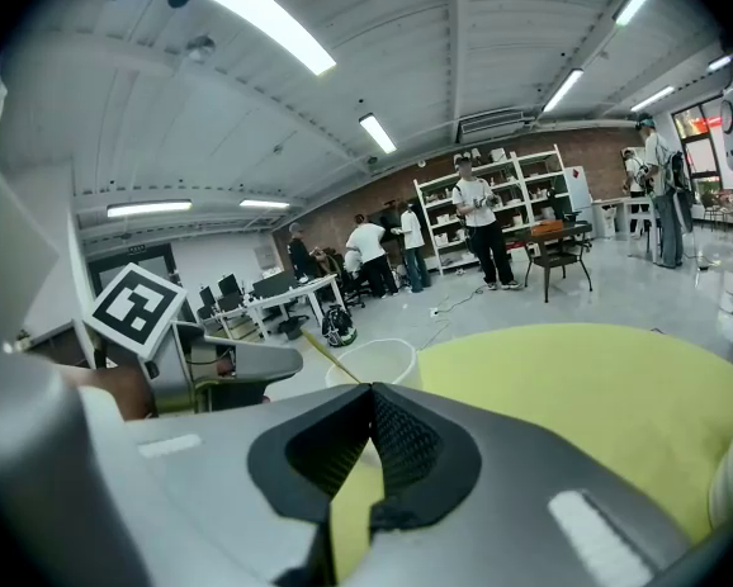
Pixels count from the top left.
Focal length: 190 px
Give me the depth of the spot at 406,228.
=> Around 9.8 ft
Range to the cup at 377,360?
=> Around 0.8 ft
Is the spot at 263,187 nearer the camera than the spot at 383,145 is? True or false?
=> False
